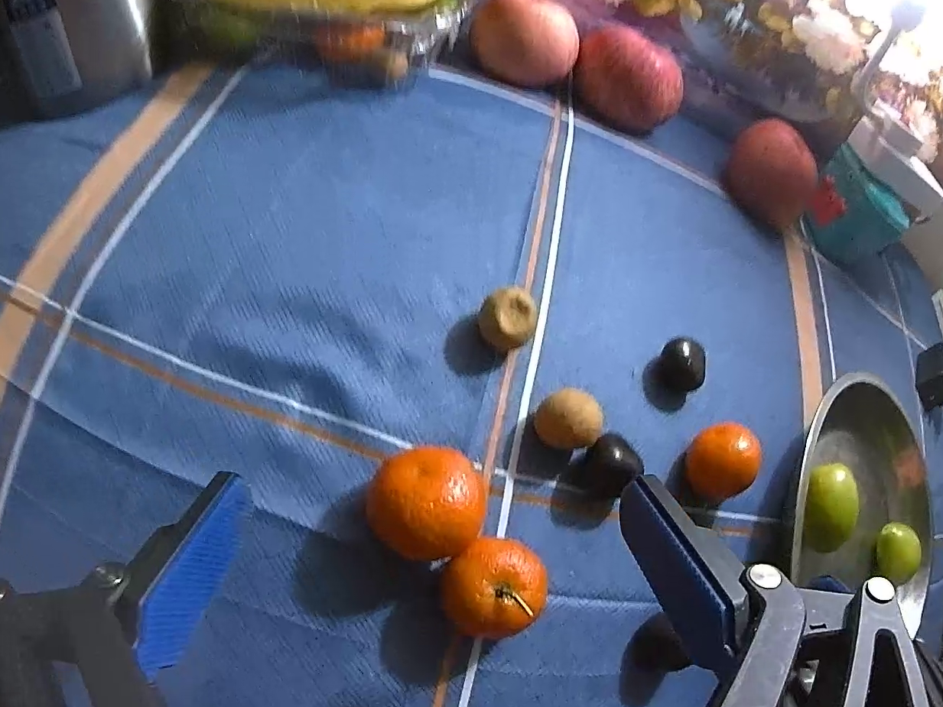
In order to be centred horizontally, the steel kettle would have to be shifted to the right.
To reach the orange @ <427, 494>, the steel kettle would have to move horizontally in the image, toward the right.
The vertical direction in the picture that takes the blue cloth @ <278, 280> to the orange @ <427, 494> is down.
